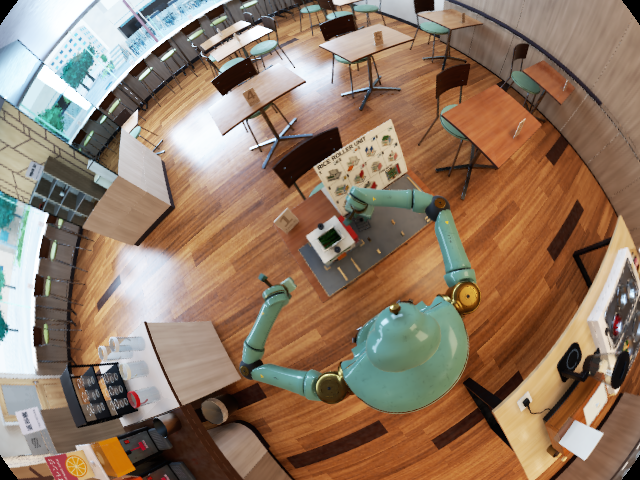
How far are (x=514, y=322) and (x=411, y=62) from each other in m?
3.118

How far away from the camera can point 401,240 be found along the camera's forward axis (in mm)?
1014

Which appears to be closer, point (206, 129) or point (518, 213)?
point (518, 213)

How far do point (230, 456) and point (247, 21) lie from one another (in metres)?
5.102

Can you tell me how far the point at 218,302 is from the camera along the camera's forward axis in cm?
189.3

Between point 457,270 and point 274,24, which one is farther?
point 274,24

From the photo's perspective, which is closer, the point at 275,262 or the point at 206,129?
the point at 275,262

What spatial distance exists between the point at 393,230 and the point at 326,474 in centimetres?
210.8

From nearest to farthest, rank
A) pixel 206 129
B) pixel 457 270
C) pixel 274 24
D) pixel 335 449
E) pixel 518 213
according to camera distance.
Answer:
pixel 457 270 → pixel 335 449 → pixel 518 213 → pixel 274 24 → pixel 206 129

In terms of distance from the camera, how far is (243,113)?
149.2cm

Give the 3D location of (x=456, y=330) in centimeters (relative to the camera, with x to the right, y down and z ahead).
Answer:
(35.8, 23.7, 50.5)

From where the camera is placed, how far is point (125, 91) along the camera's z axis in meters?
2.962

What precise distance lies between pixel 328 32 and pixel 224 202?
2046 millimetres

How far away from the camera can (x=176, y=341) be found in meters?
1.298

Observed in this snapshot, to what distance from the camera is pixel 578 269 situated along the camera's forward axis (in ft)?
4.020

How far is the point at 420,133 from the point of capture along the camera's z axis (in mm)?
1923

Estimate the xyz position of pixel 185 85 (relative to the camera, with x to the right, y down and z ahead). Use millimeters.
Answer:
(-2565, -2947, 3221)

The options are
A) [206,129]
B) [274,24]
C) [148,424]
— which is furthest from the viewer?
[206,129]

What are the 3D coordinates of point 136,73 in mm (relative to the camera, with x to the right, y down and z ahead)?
(-3199, -2903, 2386)

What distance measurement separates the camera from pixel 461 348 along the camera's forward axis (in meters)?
0.479

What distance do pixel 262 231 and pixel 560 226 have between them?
2.892 m

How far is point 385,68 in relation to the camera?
226.2 cm

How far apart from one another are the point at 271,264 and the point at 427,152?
1.701 metres
